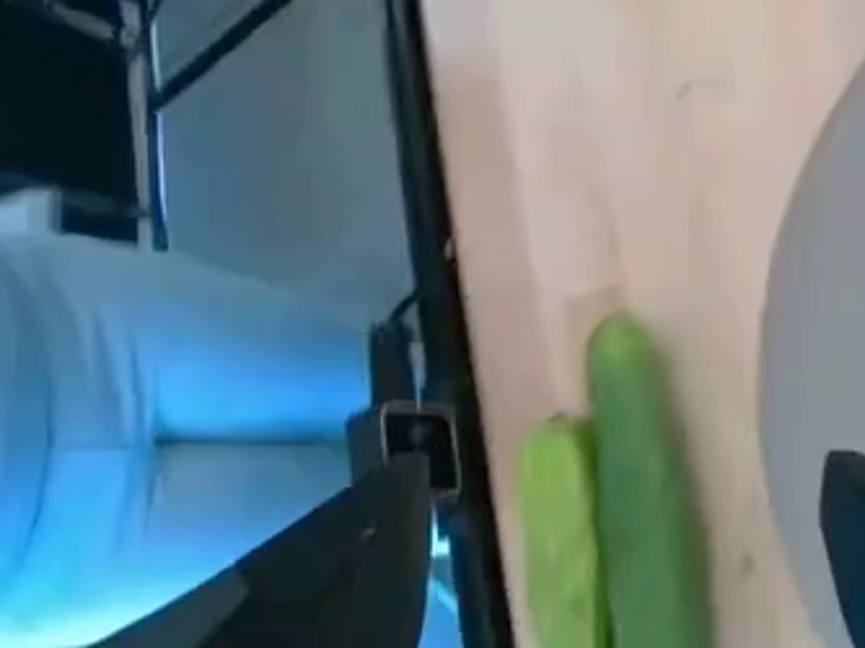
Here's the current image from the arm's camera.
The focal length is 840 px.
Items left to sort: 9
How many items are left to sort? 9 items
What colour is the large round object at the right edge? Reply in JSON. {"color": "grey"}
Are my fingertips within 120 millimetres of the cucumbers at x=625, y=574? No
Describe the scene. Two long green vegetables lie side by side on a light wooden surface, next to a large grey round object that is partly out of view. Past the dark edge of the surface is a pale, padded-looking piece of furniture in bluish light. Dark gripper parts show near the bottom of the photo.
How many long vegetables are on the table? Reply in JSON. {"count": 2}
